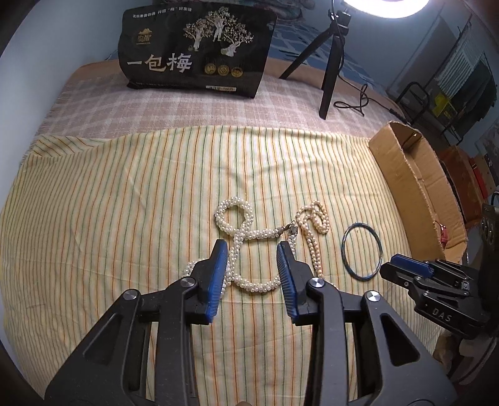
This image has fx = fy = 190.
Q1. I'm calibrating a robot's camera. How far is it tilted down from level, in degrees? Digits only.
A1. 63

